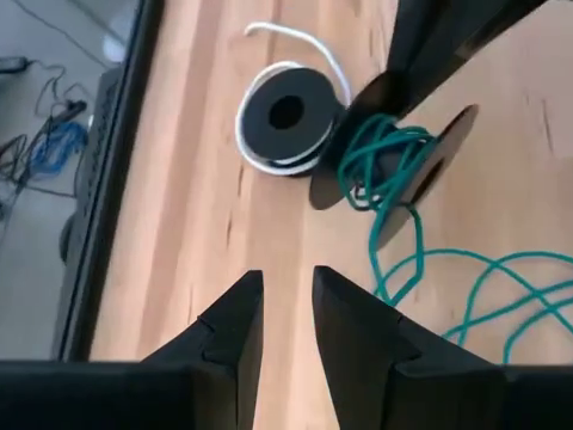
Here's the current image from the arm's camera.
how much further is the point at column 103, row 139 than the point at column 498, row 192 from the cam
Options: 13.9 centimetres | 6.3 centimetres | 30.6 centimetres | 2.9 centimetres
13.9 centimetres
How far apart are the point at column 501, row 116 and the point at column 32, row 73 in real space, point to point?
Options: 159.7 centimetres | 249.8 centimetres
249.8 centimetres
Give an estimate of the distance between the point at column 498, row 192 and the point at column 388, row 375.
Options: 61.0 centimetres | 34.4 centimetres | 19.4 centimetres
19.4 centimetres
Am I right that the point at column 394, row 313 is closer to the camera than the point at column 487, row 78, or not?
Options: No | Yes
Yes
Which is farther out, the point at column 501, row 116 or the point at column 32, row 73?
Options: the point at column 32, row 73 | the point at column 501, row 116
the point at column 32, row 73
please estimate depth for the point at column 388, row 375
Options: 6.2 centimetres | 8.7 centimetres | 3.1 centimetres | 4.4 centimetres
6.2 centimetres
